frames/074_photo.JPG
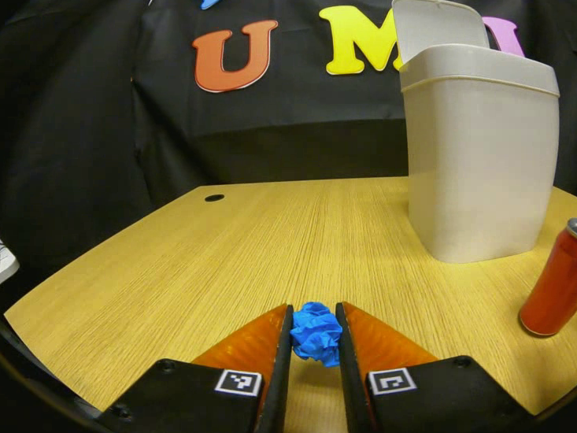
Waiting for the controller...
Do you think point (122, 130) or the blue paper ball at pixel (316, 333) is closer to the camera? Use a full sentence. Looking at point (122, 130) and the blue paper ball at pixel (316, 333), what sits nearer the lens is the blue paper ball at pixel (316, 333).
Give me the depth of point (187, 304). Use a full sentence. By my estimate, point (187, 304) is 239 millimeters from the camera.
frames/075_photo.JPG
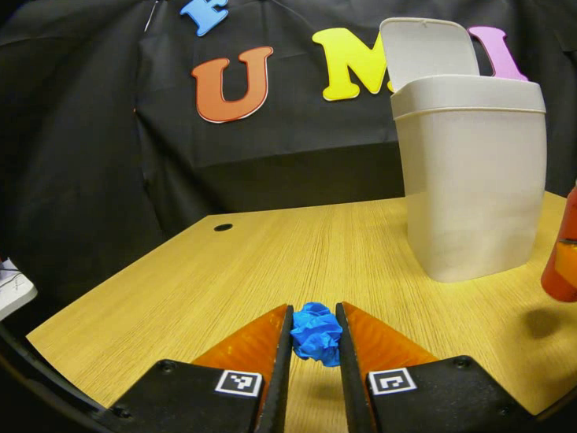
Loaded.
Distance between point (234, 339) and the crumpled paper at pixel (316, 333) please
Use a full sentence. The actual distance between point (234, 339) and the crumpled paper at pixel (316, 333) is close to 41 millimeters.
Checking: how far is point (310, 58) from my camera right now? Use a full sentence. The estimated depth of point (310, 58) from the camera is 614 millimeters.
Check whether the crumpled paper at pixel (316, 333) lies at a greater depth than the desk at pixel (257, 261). no
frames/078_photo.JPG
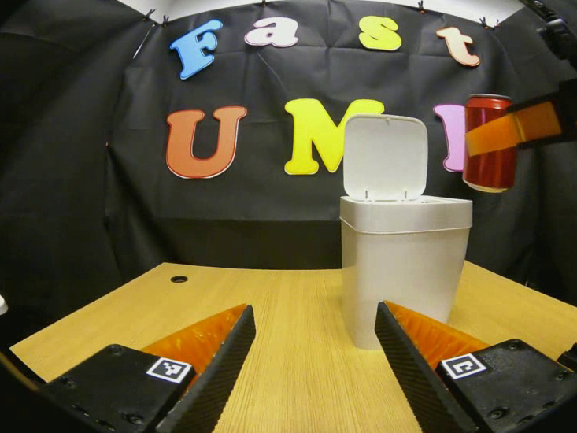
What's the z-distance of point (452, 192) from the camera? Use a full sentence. The camera depth at point (452, 192) is 743 millimeters.
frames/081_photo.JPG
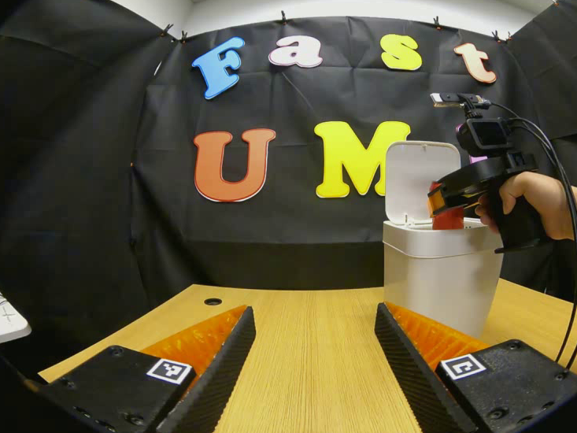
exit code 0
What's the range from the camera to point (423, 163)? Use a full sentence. The distance from the camera to point (423, 163) is 447 millimeters.
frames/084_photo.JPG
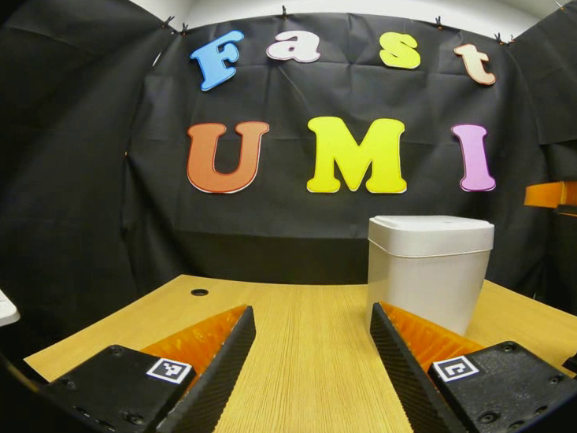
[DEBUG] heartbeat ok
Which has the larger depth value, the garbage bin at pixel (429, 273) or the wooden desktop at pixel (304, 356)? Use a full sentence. Between the garbage bin at pixel (429, 273) and the wooden desktop at pixel (304, 356), the one lying at greater depth is the wooden desktop.
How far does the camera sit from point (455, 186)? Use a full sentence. The distance between the lens and point (455, 186) is 734 millimeters.
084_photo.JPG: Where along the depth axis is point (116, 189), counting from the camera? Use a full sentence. The distance from the camera to point (116, 189) is 751 millimeters.
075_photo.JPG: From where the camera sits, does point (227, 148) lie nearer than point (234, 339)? no
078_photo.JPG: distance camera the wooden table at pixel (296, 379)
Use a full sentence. The distance between the lens and the wooden table at pixel (296, 379) is 282 millimeters.
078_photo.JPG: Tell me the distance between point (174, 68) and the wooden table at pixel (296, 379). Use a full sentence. A string stretched from point (174, 68) to the wooden table at pixel (296, 379) would measure 1120 millimeters.
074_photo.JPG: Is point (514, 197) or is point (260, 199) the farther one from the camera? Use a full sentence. Checking point (514, 197) against point (260, 199), the farther from the camera turns out to be point (260, 199).
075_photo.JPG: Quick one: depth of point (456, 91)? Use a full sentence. Seen from the camera, point (456, 91) lies at a depth of 179 millimeters.
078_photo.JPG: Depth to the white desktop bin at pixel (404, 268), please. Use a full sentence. Measured from the camera, the white desktop bin at pixel (404, 268) is 308 millimeters away.
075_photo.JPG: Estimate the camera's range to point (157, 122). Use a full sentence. The camera sees point (157, 122) at a depth of 735 millimeters.
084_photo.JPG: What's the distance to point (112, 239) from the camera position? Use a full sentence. Seen from the camera, point (112, 239) lies at a depth of 736 millimeters.
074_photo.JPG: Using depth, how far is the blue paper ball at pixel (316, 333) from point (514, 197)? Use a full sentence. The Euclidean distance from the blue paper ball at pixel (316, 333) to point (514, 197) measures 270 millimeters.
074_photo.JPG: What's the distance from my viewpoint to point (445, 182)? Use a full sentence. Point (445, 182) has a depth from the camera of 224 millimeters.
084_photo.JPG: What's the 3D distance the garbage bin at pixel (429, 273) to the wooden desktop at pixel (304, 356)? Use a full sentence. Taking depth into account, the garbage bin at pixel (429, 273) and the wooden desktop at pixel (304, 356) are 267 millimeters apart.
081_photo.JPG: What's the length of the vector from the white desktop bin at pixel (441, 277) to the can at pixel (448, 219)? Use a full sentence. Going straight from the white desktop bin at pixel (441, 277) to the can at pixel (448, 219) covers 99 millimeters.
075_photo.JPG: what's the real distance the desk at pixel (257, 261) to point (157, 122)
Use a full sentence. The segment joining the desk at pixel (257, 261) and point (157, 122) has a length of 682 millimeters.
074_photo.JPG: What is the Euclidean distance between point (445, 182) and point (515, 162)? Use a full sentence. The direct distance between point (445, 182) and point (515, 162) works out to 91 millimeters.
